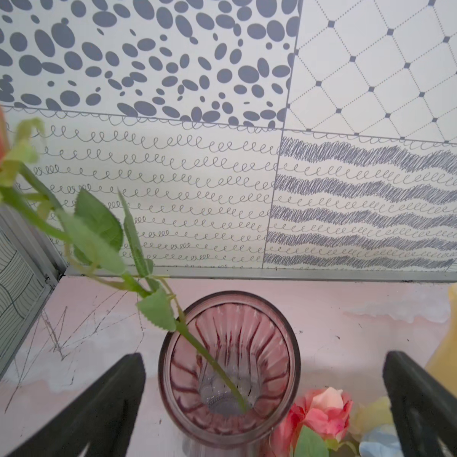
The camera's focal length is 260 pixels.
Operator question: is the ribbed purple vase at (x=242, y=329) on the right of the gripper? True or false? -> False.
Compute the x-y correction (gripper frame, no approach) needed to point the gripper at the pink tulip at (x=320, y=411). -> 65 millimetres to the right and 224 millimetres down.
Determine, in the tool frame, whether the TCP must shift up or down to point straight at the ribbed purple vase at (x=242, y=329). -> Down.
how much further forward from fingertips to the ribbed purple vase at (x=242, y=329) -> 96 millimetres.
